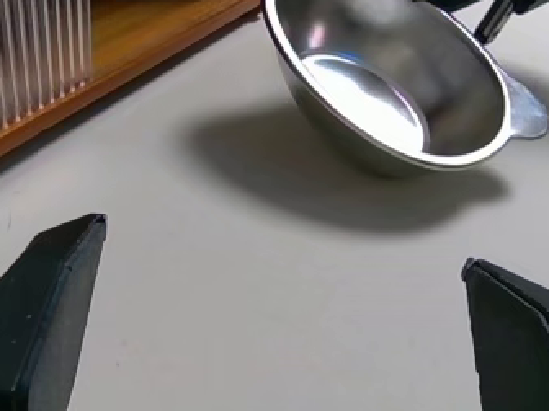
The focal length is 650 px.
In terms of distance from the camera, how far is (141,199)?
11.62 inches

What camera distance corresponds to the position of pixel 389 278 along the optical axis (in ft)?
0.90

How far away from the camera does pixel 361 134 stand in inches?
11.73

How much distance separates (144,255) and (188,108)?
13.1 centimetres

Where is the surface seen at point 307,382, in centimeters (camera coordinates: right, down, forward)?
(1.1, 6.2, 22.4)

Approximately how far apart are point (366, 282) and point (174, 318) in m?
0.08

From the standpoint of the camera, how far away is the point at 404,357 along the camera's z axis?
0.24 m

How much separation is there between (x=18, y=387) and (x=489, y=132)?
0.974 ft

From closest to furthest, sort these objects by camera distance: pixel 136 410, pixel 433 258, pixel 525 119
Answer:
pixel 136 410, pixel 433 258, pixel 525 119

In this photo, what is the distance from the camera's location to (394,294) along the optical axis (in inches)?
10.44

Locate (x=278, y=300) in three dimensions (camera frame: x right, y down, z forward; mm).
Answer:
(1, 38, 255)

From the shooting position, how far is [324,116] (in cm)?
30.9

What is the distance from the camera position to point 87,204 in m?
0.29

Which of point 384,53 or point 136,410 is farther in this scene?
point 384,53

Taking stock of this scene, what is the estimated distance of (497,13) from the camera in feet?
1.34

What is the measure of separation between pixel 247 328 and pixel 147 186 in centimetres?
9.8

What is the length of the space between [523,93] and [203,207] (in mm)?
251

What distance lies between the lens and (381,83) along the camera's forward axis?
0.37 m

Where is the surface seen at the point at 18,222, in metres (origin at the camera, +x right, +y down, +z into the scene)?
(-0.109, 0.007, 0.271)

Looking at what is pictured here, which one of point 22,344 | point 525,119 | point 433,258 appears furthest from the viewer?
point 525,119

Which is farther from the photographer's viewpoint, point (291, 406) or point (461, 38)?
point (461, 38)

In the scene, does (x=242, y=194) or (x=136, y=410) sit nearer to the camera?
(x=136, y=410)

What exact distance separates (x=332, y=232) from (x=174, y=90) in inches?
5.95
